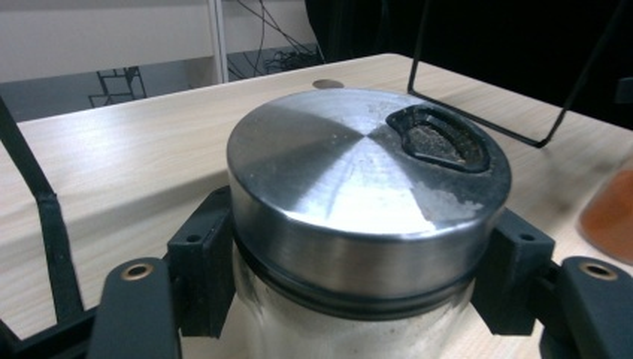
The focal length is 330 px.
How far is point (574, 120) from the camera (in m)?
0.441
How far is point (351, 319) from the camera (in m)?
0.065
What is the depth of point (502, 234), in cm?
7.5
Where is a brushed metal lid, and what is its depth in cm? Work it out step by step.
Position in the image: (370, 175)
Endpoints: (233, 200), (503, 200)
Size in pixels = 503 - 233 = 270 px
Physical size ≈ 5.5 cm
Depth = focal length × physical size / size in pixels = 330 × 5.5 / 270 = 6.7 cm
